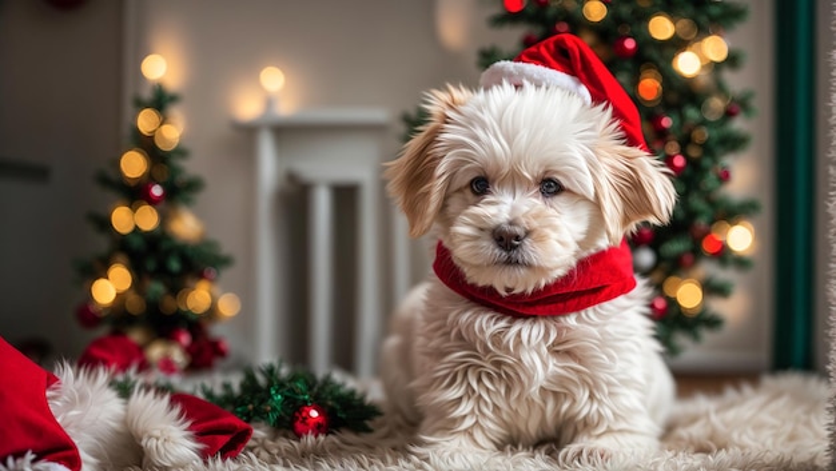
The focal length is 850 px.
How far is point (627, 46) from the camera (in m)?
2.118
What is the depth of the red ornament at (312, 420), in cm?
152.1
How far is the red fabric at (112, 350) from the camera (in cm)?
206.6
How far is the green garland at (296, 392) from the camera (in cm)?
157.5
